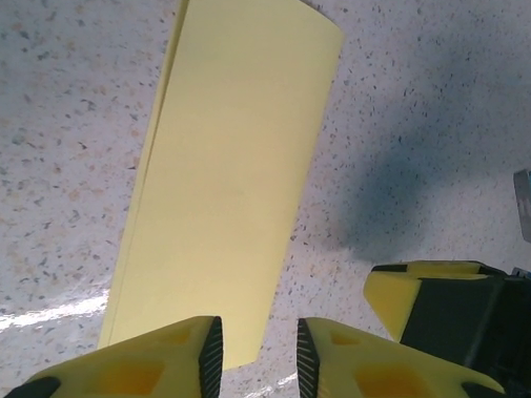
How would you describe where the yellow slab at (252,55) is, relative to the fingers, on all three gripper axes (cm)? A rough figure will do. Write numbers in words.
zero centimetres left / four centimetres up / thirteen centimetres forward

